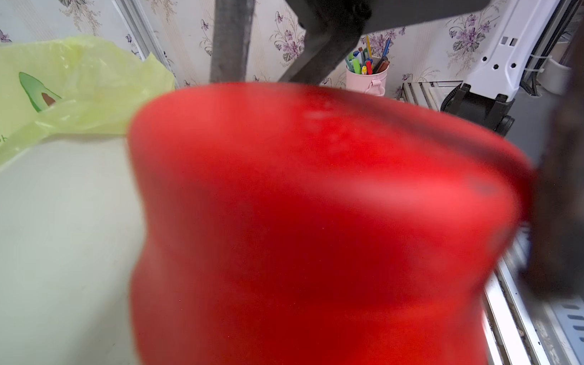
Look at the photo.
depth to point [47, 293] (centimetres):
9.7
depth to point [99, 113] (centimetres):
12.6
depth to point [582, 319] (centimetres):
27.6
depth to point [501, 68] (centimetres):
30.1
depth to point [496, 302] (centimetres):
30.2
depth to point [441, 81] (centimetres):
66.1
